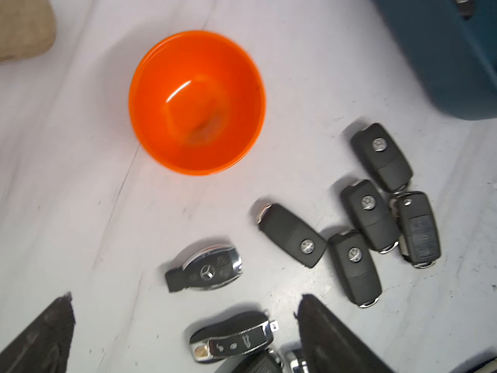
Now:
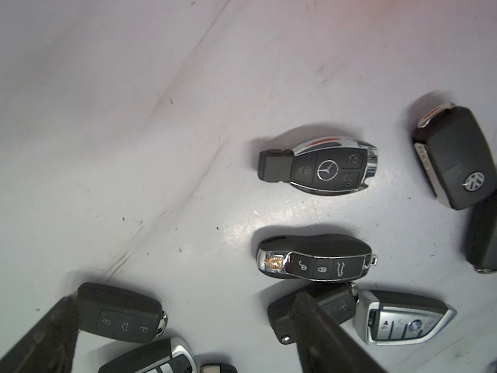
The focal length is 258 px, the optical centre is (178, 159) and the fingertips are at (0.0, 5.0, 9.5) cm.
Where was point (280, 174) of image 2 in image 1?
[180, 285]
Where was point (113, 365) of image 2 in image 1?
out of view
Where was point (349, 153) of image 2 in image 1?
[217, 256]
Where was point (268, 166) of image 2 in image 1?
[169, 282]
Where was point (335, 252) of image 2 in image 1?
[241, 328]
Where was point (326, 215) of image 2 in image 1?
[230, 300]
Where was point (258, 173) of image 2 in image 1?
[168, 288]
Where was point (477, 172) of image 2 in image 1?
[305, 240]
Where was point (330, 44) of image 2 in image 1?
[184, 195]
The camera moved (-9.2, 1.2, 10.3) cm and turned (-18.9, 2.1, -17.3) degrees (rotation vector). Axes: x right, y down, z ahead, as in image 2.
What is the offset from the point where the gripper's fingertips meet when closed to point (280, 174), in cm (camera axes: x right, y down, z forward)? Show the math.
Same point in image 1: (180, 285)
Lens distortion: small
With the camera's turn undone = (180, 285) rotated by (18.9, -2.1, 17.3) degrees = (149, 187)
Parallax in x = 149 − 280 = -131 px
Pixels from centre = 149 − 178 = -29 px
Depth = (focal length × move right − pixels from centre × move ahead) / parallax = (258 × (-9.2) − (-29) × 10.3) / (-131) = (-2373.6 − (-298.7)) / (-131) = -2074.9 / (-131) = 15.8 cm
Right of the camera = (x − centre x) × depth / focal length = (280 − 178) × 15.8 / 258 = 6.2 cm
Down from the camera = (y − centre y) × depth / focal length = (174 − 159) × 15.8 / 258 = 0.9 cm
From the fingertips = (right, down, depth) − fingertips = (6.2, 0.9, 15.8) − (0.0, 5.0, 9.5) = (6.2, -4.1, 6.3) cm
Between the fingers? no
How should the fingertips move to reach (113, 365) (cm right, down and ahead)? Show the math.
Same point in image 1: out of view, so can't triangulate
Depth ≈ 19.7 cm
Right of the camera ≈ -5.0 cm
Down from the camera ≈ 14.8 cm
From the fingertips = (right, down, depth) − fingertips = (-5.0, 14.8, 19.7) − (0.0, 5.0, 9.5) = (-5.0, 9.8, 10.2) cm
Between the fingers? no
